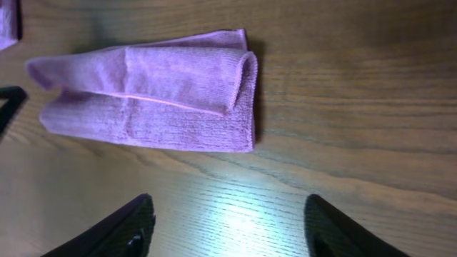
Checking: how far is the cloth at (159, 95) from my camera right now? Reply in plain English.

It's about 25.9 centimetres away.

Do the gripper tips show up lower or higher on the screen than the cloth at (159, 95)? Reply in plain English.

The gripper tips are lower in the image.

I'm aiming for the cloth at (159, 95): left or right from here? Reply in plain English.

For the cloth at (159, 95), it's left.

